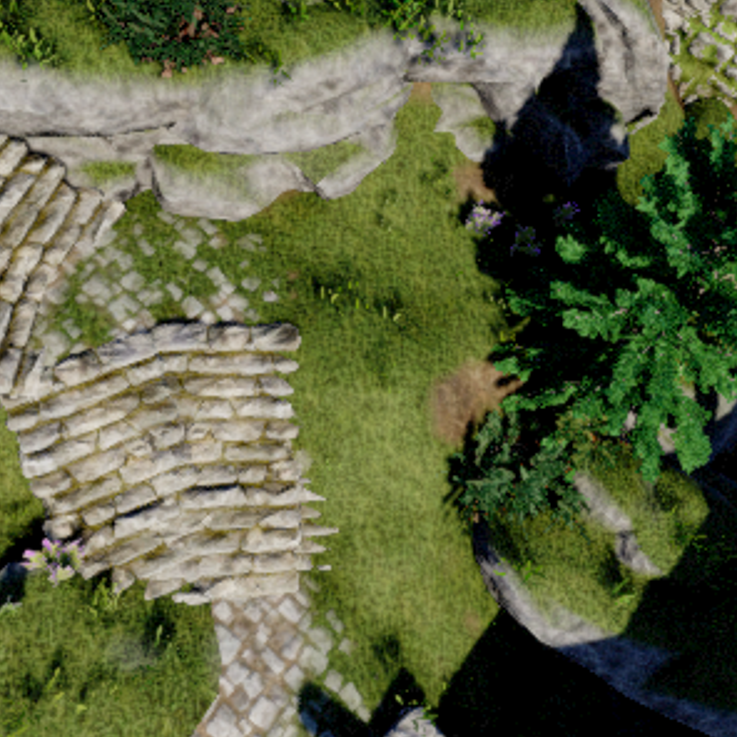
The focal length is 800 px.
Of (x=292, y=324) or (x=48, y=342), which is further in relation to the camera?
(x=292, y=324)

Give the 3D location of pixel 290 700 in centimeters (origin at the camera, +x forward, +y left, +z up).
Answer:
(1207, 112, -459)

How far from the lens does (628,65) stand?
44.2 ft

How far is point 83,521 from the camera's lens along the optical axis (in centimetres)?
1190

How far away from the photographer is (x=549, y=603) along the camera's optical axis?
512 inches

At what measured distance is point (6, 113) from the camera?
1104 cm

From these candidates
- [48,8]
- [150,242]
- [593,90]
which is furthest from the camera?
[593,90]

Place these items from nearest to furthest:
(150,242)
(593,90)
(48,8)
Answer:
(48,8) → (150,242) → (593,90)

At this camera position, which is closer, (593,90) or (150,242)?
(150,242)

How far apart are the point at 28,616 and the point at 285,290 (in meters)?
5.82

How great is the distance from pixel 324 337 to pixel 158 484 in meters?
3.29

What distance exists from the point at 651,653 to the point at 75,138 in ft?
40.0

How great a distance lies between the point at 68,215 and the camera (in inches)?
492

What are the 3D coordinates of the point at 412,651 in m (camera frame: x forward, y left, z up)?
(13.16, -0.67, -4.27)

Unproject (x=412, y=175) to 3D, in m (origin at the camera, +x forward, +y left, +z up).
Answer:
(13.62, -0.76, 3.42)

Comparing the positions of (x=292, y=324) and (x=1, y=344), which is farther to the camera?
(x=292, y=324)

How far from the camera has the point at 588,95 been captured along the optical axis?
544 inches

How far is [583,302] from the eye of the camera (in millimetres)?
11741

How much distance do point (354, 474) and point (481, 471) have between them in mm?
2275

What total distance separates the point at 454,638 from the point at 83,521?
241 inches

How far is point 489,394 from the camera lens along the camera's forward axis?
1364cm

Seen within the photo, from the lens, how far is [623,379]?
1128cm

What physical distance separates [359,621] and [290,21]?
30.4 ft
